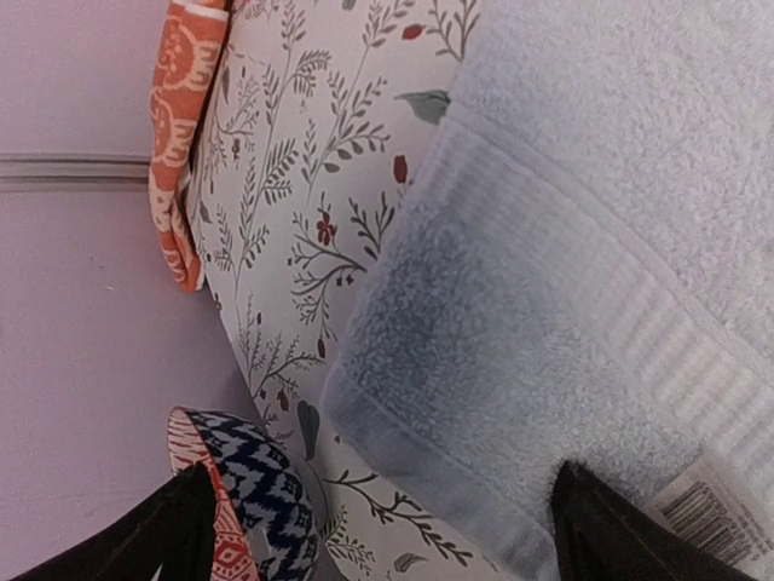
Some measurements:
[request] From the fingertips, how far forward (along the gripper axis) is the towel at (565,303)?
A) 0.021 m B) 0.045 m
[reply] A)
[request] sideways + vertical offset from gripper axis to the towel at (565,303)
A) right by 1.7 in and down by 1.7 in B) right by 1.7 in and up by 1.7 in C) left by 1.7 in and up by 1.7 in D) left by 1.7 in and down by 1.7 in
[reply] B)
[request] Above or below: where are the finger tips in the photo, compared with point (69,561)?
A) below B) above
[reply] B)
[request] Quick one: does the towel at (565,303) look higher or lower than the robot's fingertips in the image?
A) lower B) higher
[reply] B)
